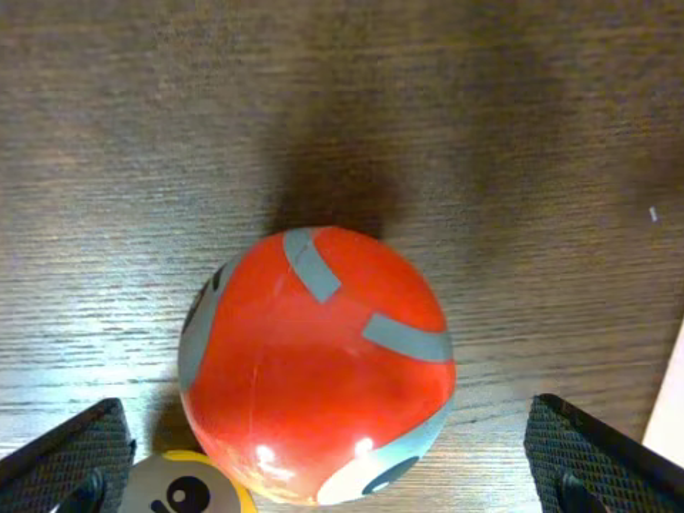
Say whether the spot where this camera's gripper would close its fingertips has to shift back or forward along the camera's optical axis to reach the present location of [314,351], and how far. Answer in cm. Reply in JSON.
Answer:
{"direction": "back", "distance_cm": 1.7}

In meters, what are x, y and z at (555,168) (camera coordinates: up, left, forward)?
(0.022, -0.053, 0.115)

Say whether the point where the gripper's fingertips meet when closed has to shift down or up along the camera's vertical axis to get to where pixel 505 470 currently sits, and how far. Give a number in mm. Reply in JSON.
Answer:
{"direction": "down", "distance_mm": 41}

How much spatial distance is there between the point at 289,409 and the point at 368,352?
0.053 feet

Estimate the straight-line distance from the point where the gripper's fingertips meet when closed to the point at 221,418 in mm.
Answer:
23

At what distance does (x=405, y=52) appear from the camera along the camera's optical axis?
0.105 meters

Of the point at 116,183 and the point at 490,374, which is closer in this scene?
the point at 116,183

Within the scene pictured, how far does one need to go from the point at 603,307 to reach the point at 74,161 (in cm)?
14.9

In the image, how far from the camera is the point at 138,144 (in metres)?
0.117

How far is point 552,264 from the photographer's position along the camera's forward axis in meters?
0.126

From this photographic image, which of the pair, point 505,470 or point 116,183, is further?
point 505,470

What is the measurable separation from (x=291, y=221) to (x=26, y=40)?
7.6 cm

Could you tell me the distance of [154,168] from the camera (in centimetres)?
11.9

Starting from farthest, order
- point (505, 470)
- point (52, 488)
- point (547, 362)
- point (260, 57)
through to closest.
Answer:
point (505, 470), point (547, 362), point (260, 57), point (52, 488)

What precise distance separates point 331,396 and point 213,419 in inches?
0.93

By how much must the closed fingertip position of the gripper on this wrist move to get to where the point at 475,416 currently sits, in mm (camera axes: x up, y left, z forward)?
(-18, -46, 55)

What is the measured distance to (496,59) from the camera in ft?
0.343

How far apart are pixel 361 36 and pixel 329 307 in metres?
0.063

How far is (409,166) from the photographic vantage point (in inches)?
4.55

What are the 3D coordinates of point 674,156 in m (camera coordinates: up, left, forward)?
(0.024, -0.080, 0.112)

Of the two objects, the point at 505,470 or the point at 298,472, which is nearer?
the point at 298,472

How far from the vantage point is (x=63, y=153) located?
118 mm

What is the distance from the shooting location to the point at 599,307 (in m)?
0.131

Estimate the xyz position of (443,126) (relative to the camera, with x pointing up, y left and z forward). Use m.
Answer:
(0.031, -0.024, 0.111)

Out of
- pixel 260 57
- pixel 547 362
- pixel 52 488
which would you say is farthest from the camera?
pixel 547 362

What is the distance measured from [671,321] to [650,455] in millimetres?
81

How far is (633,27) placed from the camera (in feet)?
0.332
